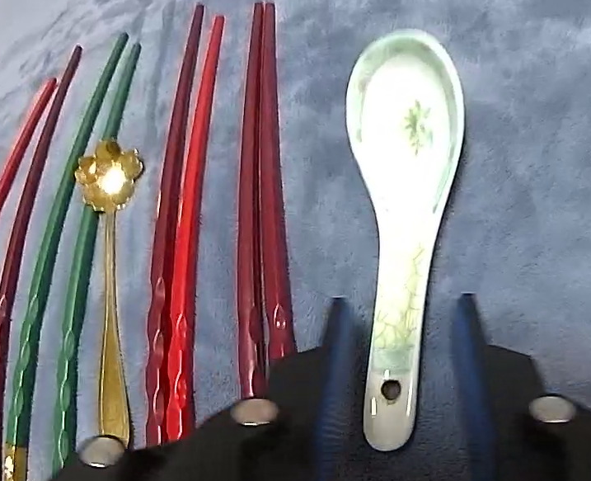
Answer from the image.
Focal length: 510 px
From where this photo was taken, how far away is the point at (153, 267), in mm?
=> 170 millimeters
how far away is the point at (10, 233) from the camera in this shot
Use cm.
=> 21.3 centimeters
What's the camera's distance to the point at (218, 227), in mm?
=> 173 millimeters
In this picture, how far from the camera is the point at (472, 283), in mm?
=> 132 millimeters
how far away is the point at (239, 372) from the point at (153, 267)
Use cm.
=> 4.9 centimeters
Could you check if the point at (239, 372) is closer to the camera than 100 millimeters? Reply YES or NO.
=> NO
